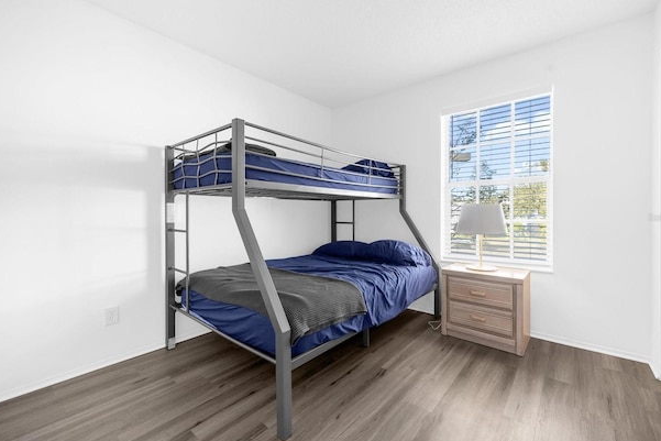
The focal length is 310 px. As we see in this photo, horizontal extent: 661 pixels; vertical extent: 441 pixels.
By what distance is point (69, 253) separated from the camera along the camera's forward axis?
2.07m

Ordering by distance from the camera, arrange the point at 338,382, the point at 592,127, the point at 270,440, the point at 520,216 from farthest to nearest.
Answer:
the point at 520,216 > the point at 592,127 > the point at 338,382 > the point at 270,440

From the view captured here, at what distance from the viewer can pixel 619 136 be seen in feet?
7.31

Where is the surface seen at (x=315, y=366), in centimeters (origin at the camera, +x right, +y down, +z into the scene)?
(-10, 102, 215)

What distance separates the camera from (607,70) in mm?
2265

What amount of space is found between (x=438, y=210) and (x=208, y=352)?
2510 mm

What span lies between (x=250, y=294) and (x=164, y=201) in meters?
1.28

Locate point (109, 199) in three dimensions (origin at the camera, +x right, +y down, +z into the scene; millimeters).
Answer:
(-1586, -151, 2236)

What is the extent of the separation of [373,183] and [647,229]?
2.07 metres

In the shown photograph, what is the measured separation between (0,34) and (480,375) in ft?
11.8

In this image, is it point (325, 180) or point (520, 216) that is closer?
point (325, 180)

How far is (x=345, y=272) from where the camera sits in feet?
8.23

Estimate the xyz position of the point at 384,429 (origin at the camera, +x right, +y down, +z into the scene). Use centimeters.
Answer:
(27, 104, 153)

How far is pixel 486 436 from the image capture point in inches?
57.7

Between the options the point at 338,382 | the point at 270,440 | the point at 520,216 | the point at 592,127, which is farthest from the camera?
the point at 520,216

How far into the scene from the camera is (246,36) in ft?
8.17

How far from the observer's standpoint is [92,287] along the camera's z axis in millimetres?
2168

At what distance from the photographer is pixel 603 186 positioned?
230 centimetres

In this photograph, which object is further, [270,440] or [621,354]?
[621,354]

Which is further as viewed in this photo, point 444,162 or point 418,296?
point 444,162

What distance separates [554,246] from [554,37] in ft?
5.63

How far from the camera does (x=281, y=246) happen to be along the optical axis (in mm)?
3485

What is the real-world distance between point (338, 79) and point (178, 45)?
4.98 ft
